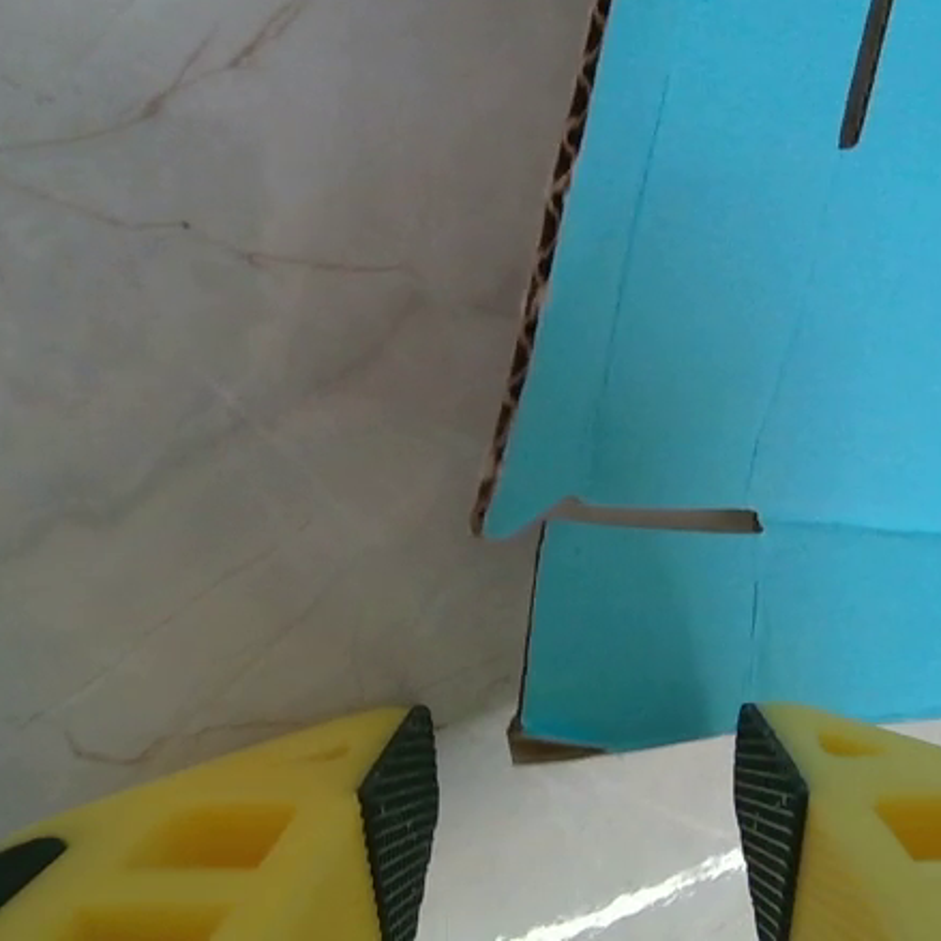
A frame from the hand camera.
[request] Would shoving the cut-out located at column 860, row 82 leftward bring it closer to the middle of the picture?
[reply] yes
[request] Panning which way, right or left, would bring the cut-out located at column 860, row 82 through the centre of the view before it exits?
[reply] right
